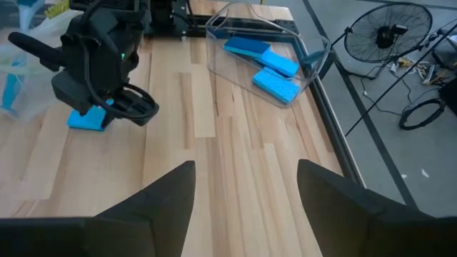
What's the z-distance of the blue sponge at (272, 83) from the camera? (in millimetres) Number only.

545

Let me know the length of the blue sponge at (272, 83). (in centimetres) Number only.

10.4

